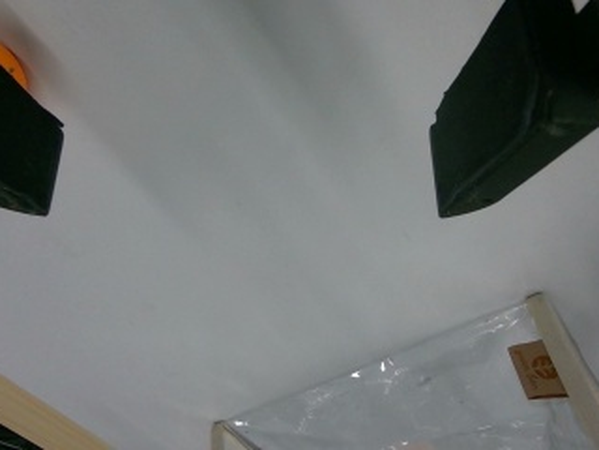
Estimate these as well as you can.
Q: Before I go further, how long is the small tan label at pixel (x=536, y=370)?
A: About 2.9 cm, I think.
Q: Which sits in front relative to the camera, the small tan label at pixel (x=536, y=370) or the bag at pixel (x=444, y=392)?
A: The small tan label is closest.
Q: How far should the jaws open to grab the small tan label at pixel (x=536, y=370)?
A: About 1.9 cm across.
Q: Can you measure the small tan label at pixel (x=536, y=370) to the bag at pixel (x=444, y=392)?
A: 8.9 cm
